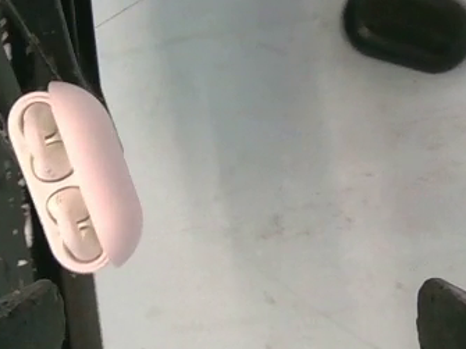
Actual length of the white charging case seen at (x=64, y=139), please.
~6.3 cm

